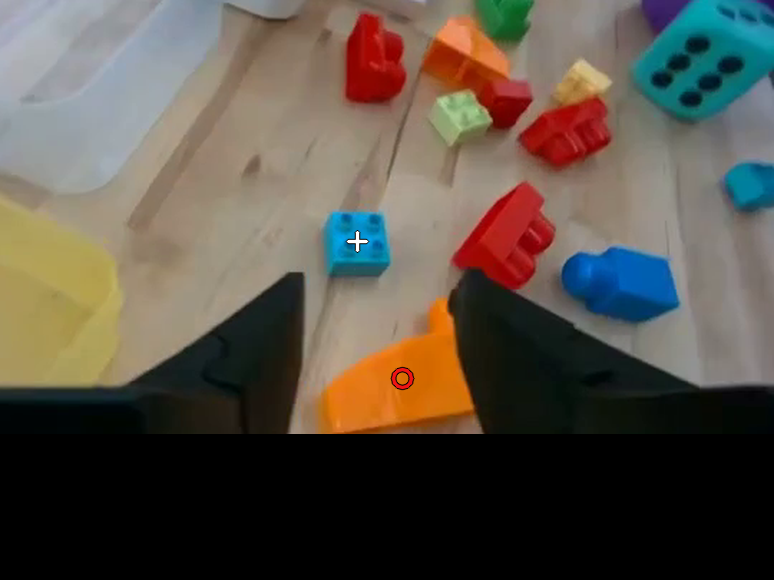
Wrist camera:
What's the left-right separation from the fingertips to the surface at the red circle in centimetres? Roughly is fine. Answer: right by 2 cm
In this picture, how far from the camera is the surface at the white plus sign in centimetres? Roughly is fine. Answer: 26 cm
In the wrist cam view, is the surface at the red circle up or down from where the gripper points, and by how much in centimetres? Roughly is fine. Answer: down by 9 cm
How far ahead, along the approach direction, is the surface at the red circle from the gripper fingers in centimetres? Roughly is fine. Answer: 8 cm
